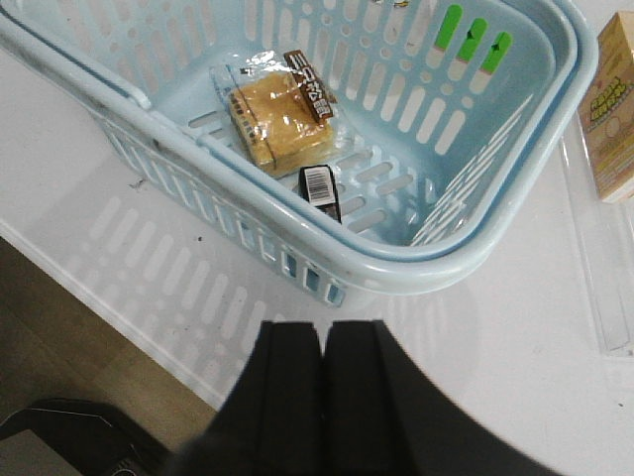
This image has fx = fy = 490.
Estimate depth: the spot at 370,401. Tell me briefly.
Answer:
Approximately 85 mm.
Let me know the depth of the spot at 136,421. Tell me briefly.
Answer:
Somewhere near 1059 mm.
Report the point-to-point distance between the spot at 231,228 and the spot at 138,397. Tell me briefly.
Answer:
About 856 mm, straight-line.
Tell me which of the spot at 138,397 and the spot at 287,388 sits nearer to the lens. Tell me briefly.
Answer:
The spot at 287,388 is the nearer one.
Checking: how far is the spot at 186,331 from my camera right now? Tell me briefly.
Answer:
Estimated at 375 mm.
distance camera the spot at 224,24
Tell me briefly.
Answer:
Somewhere near 452 mm.
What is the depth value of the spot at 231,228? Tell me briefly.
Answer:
381 mm.
